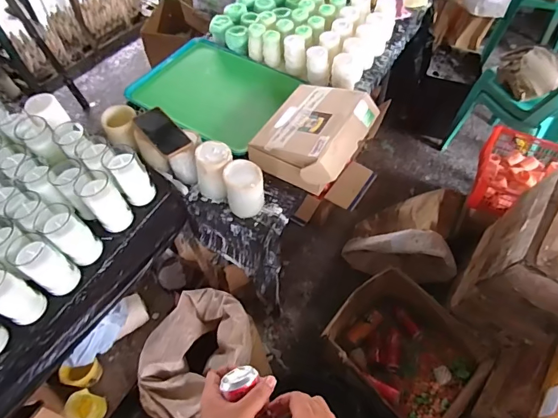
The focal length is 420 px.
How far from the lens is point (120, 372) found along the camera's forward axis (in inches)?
46.91

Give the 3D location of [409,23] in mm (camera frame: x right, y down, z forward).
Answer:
(425, -604, 1355)

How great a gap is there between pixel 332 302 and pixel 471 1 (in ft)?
4.878

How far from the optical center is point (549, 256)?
0.872 meters

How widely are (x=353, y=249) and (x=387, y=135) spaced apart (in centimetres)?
68.2

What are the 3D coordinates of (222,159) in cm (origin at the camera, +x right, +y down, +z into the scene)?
(-12.3, -10.7, 93.0)

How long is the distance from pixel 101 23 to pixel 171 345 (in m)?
1.979

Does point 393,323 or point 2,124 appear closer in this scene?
point 2,124

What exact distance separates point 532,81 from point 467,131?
1.689 feet

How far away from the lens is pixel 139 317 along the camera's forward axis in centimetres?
119.8

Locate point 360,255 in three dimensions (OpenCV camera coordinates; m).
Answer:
(0.303, 0.170, 1.542)

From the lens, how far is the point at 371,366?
4.476 feet

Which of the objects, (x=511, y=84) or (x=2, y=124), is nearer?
(x=2, y=124)

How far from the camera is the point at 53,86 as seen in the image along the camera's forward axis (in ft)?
7.278

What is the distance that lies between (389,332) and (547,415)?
1.951 ft

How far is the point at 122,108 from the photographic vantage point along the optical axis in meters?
1.021

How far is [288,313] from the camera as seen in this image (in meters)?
1.531

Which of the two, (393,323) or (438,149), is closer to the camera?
(393,323)

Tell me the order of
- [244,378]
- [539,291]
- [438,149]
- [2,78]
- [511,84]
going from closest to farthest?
[244,378], [539,291], [511,84], [438,149], [2,78]

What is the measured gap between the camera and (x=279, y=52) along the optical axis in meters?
1.221

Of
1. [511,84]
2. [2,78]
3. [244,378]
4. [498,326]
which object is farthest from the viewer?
[2,78]

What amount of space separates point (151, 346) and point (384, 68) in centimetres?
104.2

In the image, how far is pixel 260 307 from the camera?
153.4 centimetres
